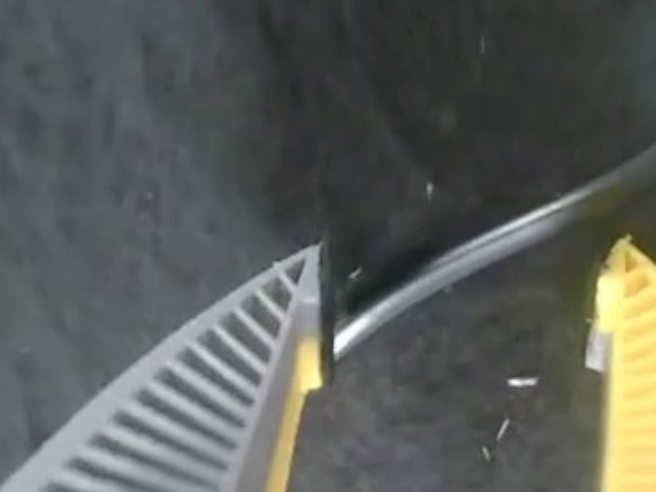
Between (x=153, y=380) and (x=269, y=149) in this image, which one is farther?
(x=269, y=149)

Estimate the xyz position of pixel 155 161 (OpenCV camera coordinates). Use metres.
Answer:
(-0.025, -0.012, 0.129)

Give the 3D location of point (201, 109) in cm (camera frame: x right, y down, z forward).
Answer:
(-1.8, -1.9, 12.5)

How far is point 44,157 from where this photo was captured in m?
0.131

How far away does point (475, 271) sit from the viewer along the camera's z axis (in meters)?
0.127

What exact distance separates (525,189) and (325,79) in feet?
0.106

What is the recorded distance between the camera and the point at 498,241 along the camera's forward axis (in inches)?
4.90

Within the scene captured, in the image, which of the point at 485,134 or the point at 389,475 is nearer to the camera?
the point at 485,134

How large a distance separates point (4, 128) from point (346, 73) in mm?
50

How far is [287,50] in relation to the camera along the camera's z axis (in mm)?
120

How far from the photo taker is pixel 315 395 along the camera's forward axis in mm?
138

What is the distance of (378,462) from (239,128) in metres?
0.057

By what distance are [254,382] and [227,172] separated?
0.121ft

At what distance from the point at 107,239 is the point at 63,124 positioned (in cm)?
1.8

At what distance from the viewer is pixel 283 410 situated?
0.347ft

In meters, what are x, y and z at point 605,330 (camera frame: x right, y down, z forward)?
(0.036, 0.011, 0.111)

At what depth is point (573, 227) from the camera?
0.400 ft

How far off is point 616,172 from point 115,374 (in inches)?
3.25

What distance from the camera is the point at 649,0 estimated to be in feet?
0.358

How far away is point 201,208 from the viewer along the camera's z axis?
130 millimetres

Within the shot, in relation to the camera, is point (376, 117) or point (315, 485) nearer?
point (376, 117)
